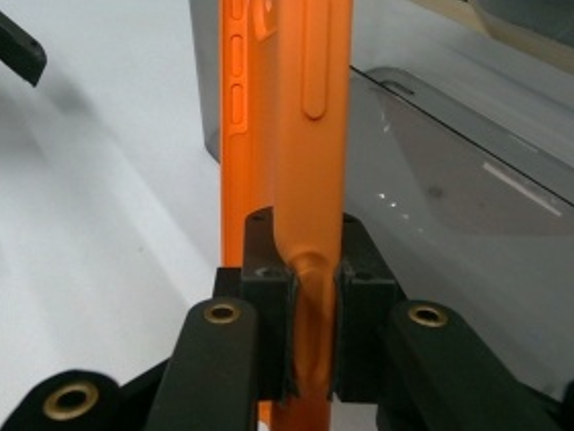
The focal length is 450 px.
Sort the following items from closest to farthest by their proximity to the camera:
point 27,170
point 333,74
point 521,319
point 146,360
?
1. point 333,74
2. point 146,360
3. point 521,319
4. point 27,170

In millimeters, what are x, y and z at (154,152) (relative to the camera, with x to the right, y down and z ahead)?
(-77, -37, 253)

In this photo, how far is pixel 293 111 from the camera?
6.9 centimetres

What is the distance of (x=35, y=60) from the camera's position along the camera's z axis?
224mm

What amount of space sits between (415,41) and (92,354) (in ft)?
1.042

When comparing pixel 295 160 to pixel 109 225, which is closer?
pixel 295 160

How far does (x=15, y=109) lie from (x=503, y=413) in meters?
0.315

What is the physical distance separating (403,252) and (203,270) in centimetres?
9.3

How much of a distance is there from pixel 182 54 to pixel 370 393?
0.313 m

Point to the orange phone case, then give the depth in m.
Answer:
(287,97), 0.068 m

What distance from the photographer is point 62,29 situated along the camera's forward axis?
351 mm

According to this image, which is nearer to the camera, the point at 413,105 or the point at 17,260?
the point at 17,260

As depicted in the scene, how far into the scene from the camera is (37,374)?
161 mm

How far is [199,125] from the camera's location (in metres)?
0.272

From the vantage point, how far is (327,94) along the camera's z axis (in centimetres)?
6.9

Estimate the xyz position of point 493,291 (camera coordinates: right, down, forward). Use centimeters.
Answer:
(8.9, 3.3, 20.0)

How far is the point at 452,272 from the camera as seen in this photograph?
206 mm

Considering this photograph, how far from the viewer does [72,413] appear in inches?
2.01
